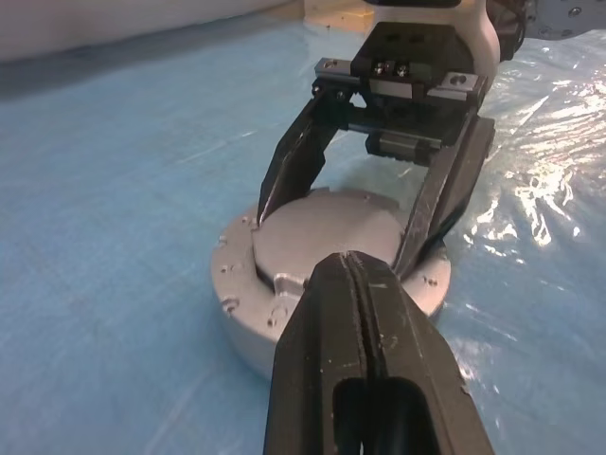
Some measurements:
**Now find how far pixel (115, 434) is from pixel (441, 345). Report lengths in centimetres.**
I get 12.9 cm.

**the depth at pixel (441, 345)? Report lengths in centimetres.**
It's roughly 6.5 cm from the lens.

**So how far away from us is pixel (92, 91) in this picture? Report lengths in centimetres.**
I'd say 41.2 cm.

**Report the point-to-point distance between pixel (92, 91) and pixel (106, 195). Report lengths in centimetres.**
My estimate is 23.1 cm.

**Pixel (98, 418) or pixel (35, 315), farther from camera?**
Probably pixel (35, 315).

